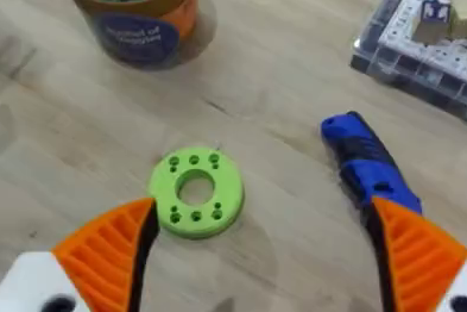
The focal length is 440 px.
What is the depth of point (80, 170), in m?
0.439
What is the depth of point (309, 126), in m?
0.462
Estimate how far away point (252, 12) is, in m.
0.519
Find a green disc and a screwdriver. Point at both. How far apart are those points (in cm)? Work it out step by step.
Green disc: pixel (196, 193), depth ≈ 42.8 cm
Screwdriver: pixel (367, 173), depth ≈ 39.3 cm
Difference in the image plane ≈ 16.0 cm
Depth difference = 42.8 − 39.3 = 3.5 cm
Straight-line distance = √(difference in the image plane² + depth difference²) = √(16.0² + 3.5²) = 16.4 cm
